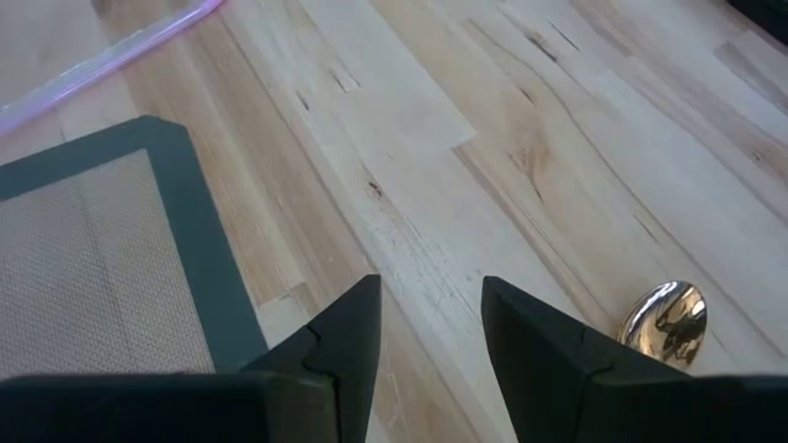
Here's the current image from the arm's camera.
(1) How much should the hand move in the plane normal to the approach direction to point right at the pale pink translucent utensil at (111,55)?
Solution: In the wrist camera view, aligning the jaws with the pale pink translucent utensil at (111,55) takes a move of 0.195 meters to the left and 0.067 meters up.
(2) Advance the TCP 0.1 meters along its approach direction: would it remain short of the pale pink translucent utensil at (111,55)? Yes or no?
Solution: Yes.
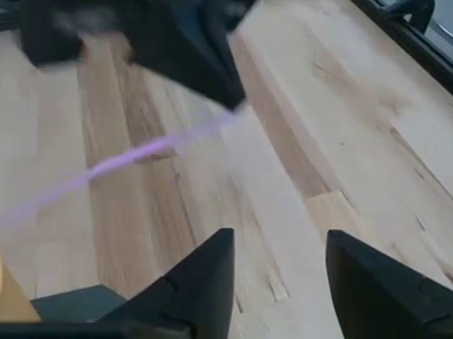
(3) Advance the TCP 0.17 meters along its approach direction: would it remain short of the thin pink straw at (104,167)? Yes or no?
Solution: Yes.
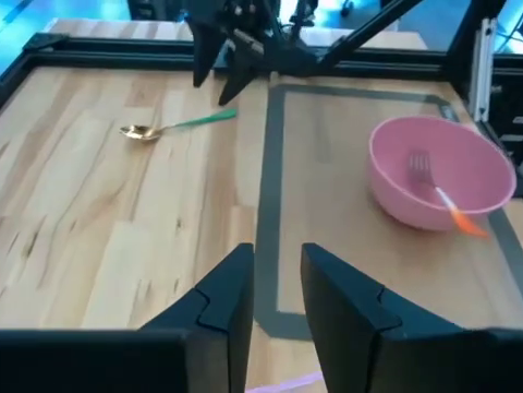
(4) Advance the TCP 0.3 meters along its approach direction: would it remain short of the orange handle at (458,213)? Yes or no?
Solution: No.
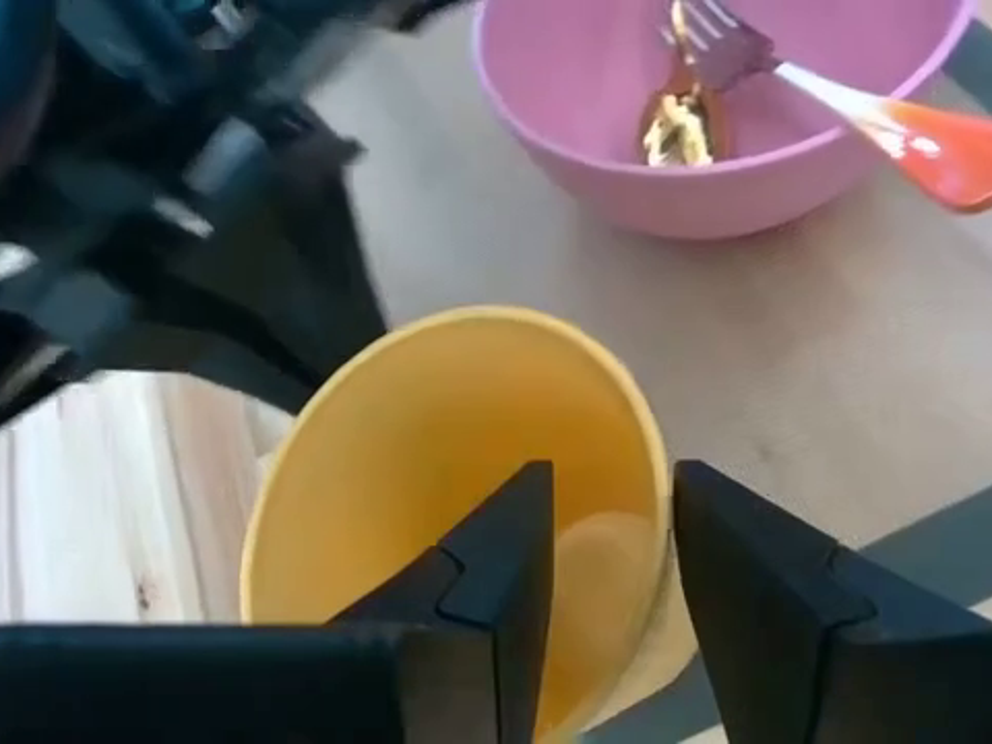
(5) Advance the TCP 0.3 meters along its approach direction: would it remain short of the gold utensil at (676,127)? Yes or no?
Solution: No.
